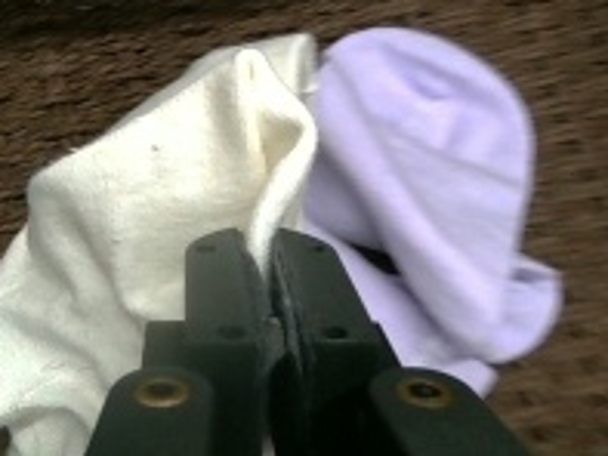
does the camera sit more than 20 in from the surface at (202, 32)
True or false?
False
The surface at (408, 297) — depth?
The depth is 20.9 cm.
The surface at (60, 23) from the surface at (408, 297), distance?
roughly 14.7 cm
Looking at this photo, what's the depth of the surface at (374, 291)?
Approximately 20.6 cm.
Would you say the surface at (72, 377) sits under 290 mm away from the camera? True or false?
True
